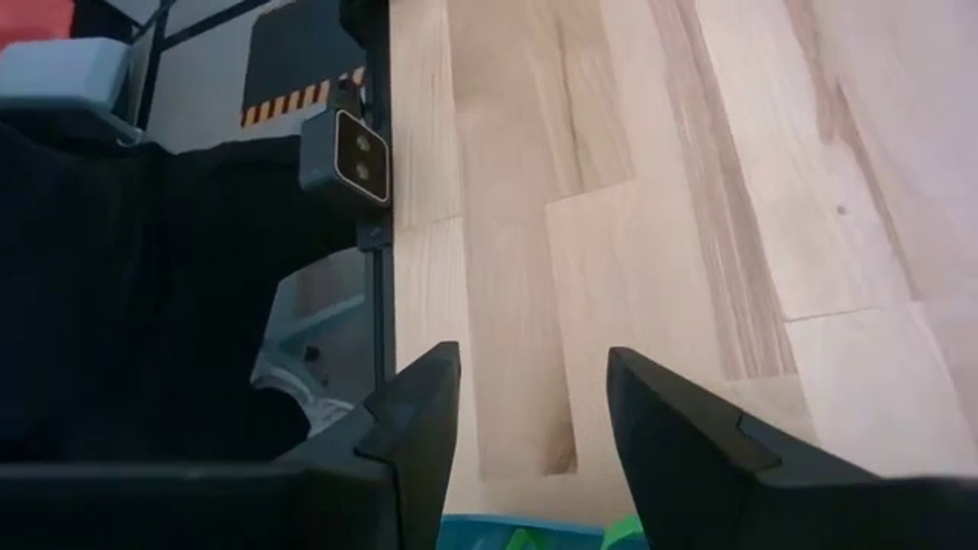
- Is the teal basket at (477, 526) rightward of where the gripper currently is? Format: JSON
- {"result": false}
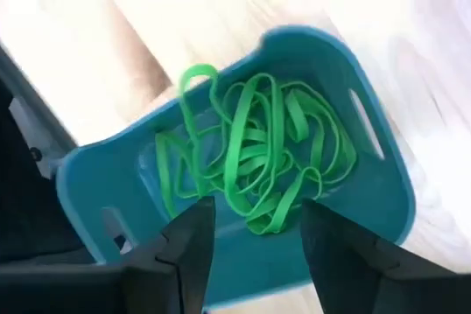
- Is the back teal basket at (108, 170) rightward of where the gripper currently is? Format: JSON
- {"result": false}
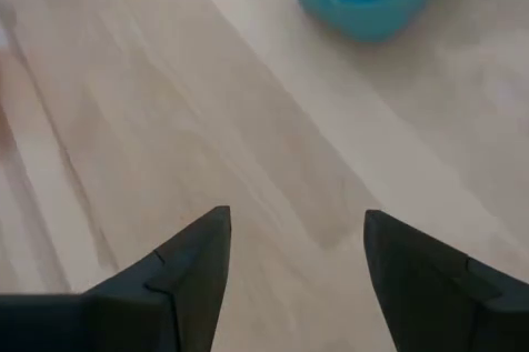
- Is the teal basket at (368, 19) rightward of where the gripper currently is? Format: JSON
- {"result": true}
